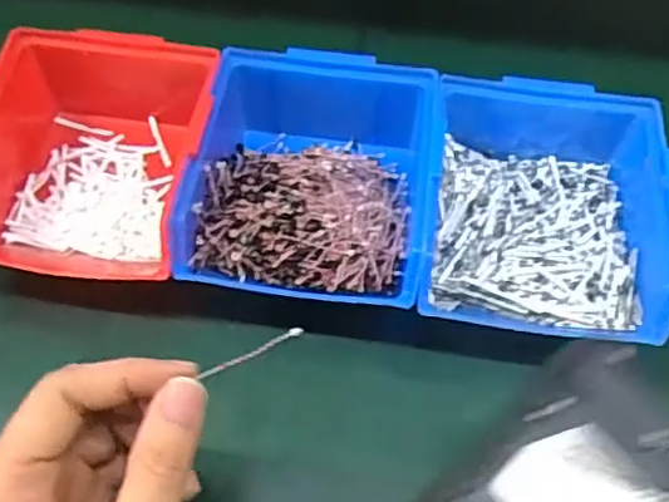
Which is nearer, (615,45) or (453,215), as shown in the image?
(453,215)

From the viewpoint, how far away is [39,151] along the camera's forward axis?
1.439 ft

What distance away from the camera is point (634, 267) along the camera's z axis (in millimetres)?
377

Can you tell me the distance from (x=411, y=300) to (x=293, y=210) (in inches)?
3.07

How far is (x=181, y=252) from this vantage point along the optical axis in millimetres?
354

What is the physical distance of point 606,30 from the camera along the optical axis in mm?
1099

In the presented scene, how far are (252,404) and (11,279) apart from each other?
0.487ft

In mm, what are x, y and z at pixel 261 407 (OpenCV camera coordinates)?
(-37, 79, 368)

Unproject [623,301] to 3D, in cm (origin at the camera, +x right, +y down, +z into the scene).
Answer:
(14.7, 2.6, 36.9)

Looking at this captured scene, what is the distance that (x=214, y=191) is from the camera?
382mm

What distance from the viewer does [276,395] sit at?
37.0cm

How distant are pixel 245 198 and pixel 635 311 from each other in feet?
0.68

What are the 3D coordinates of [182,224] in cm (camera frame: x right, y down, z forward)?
(-7.3, -1.3, 35.0)

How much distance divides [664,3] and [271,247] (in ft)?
2.99

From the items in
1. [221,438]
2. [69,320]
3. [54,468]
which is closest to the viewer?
[54,468]

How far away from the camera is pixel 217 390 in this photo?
364mm

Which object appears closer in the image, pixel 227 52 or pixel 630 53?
pixel 227 52

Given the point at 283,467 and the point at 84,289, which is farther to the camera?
the point at 84,289

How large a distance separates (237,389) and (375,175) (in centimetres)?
14.4

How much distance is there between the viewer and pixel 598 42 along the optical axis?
1113 mm

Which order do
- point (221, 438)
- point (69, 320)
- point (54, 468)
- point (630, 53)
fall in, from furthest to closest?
point (630, 53)
point (69, 320)
point (221, 438)
point (54, 468)

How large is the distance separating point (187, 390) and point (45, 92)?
25.4cm

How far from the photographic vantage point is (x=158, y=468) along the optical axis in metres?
0.25
